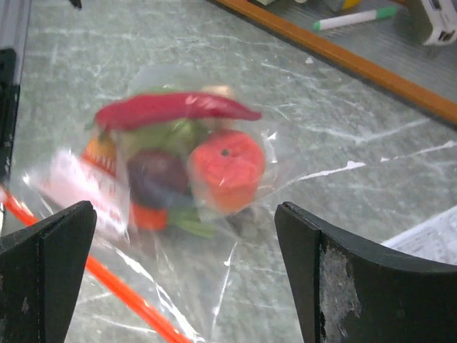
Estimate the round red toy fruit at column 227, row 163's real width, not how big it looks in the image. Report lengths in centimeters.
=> Approx. 6.7 centimeters
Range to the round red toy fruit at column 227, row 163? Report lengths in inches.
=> Approx. 11.1 inches
